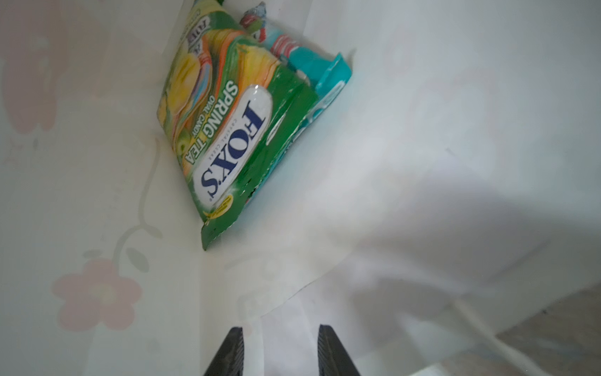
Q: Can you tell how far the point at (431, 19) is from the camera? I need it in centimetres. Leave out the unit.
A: 13.8
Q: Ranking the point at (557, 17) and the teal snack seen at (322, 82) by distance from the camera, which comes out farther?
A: teal snack seen at (322, 82)
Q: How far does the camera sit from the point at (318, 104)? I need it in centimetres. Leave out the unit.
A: 15.4
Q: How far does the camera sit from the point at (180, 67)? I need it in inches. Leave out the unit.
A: 7.8
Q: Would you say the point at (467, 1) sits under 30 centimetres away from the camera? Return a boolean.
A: true
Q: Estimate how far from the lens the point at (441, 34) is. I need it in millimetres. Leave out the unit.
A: 134
